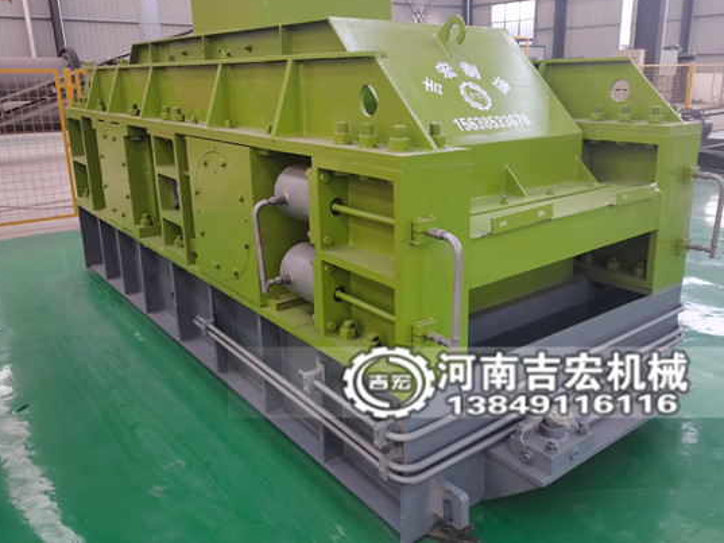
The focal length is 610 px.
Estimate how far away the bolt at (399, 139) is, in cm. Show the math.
Opposite edges: (399, 124), (399, 151)
Real size ~ 8.4 cm
Size in the image = 151 - 124 = 27 px
Distance from the camera = focal length * real size / size in the image = 610 * 8.4 / 27 = 189.8 cm
